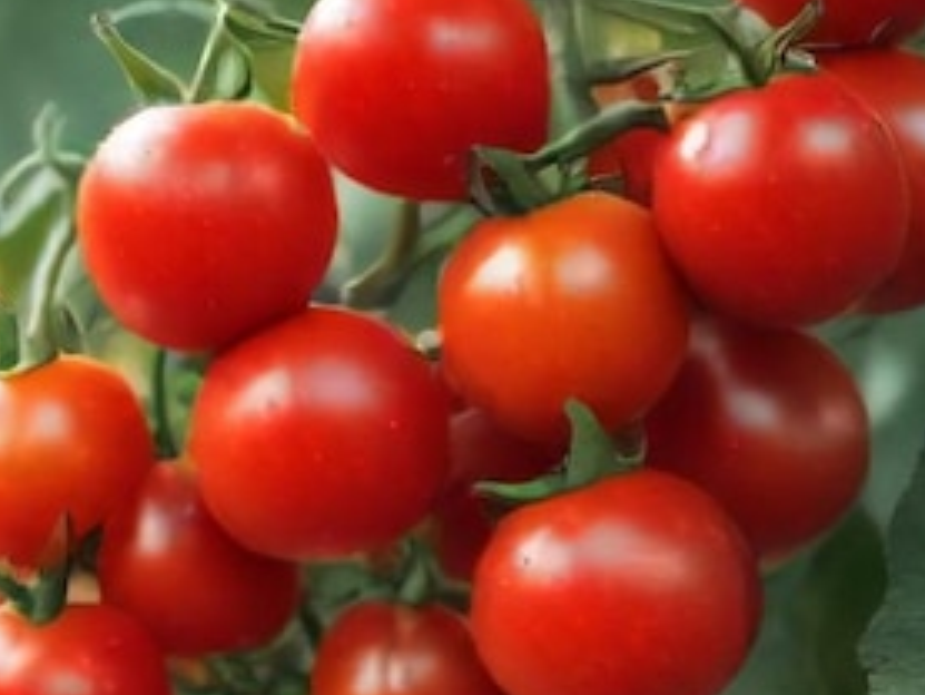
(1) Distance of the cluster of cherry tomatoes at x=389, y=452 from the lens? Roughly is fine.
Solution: 16 inches.
